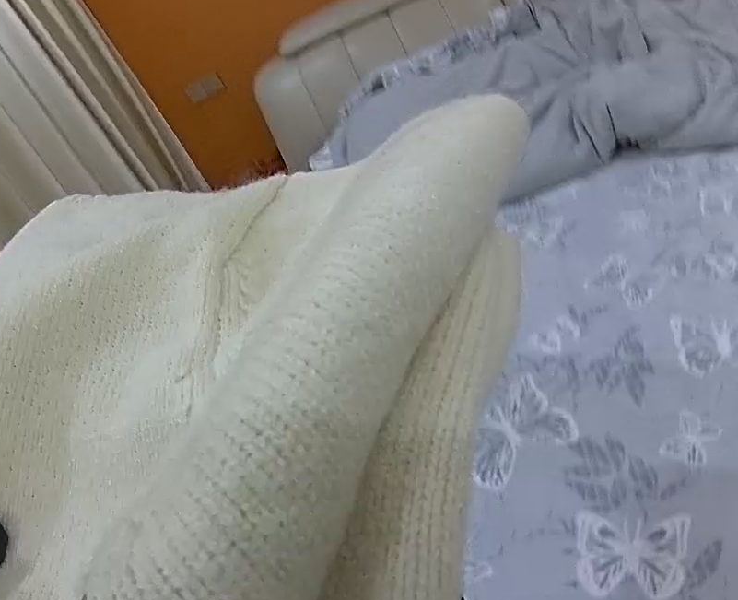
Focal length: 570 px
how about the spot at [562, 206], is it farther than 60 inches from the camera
no
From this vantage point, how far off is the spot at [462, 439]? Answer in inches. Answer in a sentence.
The spot at [462, 439] has a depth from the camera of 4.0 inches.
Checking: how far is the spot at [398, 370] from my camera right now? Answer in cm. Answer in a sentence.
Measured from the camera, the spot at [398, 370] is 10.3 centimetres away.
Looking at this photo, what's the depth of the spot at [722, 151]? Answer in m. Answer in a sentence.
The distance between the lens and the spot at [722, 151] is 0.887 metres.
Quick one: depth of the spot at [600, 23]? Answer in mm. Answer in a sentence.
The range from the camera to the spot at [600, 23] is 1245 millimetres.
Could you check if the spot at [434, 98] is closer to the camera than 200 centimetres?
yes
